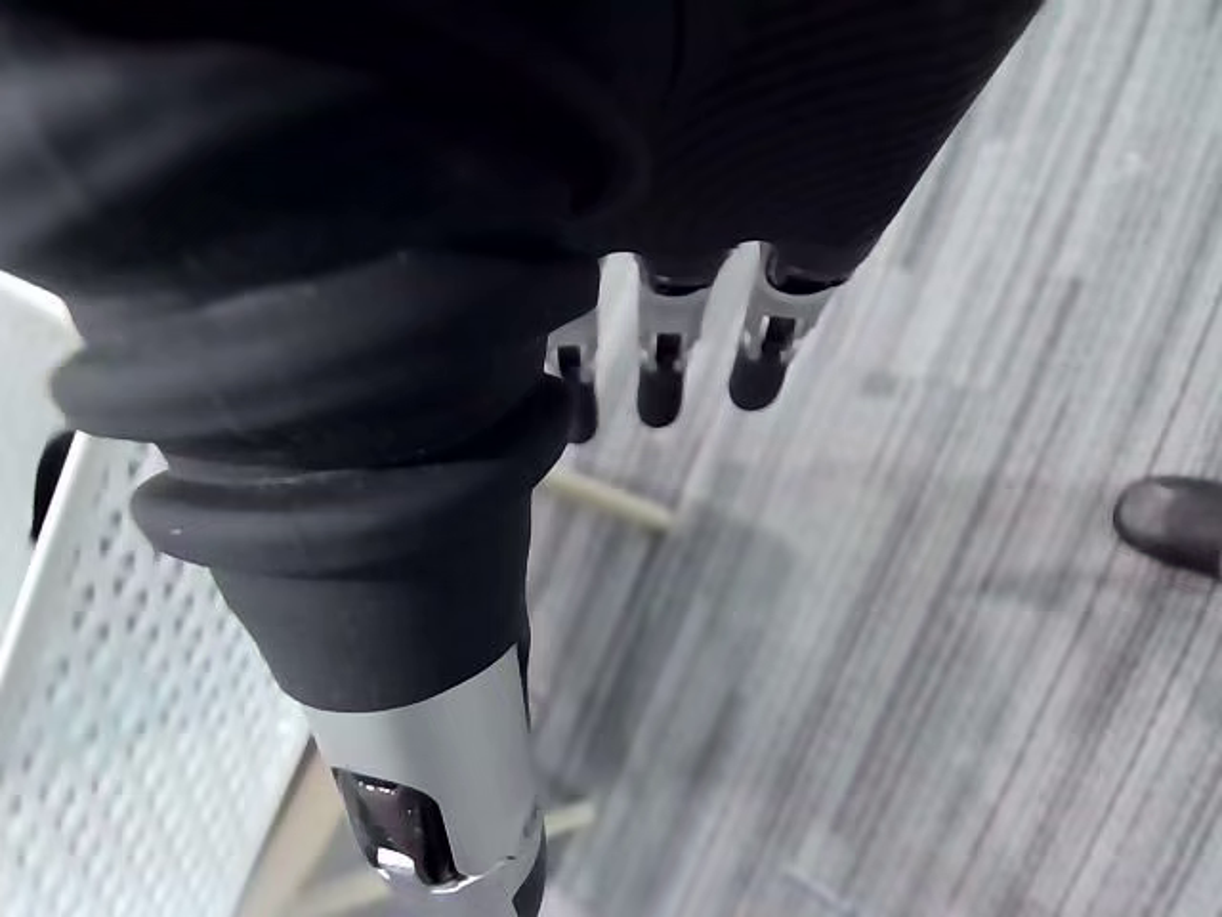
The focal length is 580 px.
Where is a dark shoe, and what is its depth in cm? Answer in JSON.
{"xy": [1169, 520], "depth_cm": 45.4}
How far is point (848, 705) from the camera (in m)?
0.548
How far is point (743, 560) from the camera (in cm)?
63.3
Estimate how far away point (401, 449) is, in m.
0.062
